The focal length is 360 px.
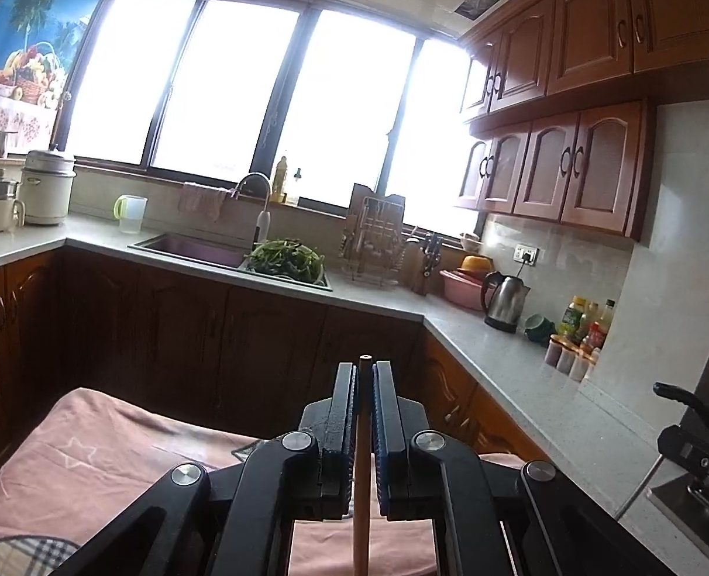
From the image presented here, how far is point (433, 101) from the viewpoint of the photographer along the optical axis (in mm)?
1903

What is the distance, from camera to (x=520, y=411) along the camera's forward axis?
70.0cm

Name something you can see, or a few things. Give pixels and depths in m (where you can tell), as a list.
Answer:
- L-shaped grey counter (523, 371): 0.957 m
- kettle (505, 301): 1.409 m
- sink (190, 247): 1.485 m
- brown wooden chopstick (361, 511)
- pink cloth (83, 470): 0.309 m

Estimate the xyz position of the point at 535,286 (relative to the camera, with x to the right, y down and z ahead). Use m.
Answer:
(0.824, -0.005, 1.503)

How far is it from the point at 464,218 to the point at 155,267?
168.2 centimetres

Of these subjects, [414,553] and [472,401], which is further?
[472,401]

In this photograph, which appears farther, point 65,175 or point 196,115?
point 196,115

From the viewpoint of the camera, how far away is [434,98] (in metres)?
1.900

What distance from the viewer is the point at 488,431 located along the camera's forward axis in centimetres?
80.9

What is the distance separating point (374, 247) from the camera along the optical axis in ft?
5.366

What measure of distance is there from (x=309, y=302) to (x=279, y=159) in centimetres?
82.4

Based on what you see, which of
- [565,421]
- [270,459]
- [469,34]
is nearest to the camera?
[270,459]

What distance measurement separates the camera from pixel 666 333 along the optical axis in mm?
634

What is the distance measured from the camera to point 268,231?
165.8 cm

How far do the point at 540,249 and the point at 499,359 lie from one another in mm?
777

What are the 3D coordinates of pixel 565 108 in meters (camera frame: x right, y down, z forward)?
(0.749, -0.635, 1.009)

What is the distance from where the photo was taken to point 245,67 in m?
1.684

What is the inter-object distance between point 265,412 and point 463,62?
2.090 metres
